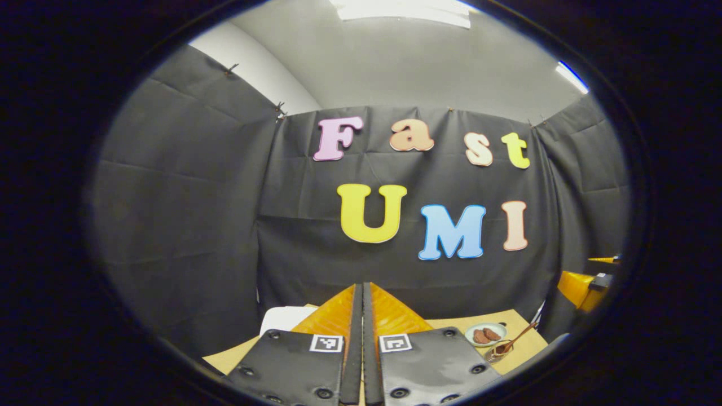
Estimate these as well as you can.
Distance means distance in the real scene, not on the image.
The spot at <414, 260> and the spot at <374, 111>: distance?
about 107.8 cm
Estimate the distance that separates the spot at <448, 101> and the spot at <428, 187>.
about 229.9 cm
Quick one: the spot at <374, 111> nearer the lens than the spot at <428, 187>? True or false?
false
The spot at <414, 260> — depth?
about 83.7 cm
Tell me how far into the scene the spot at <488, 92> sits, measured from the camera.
about 157.0 cm
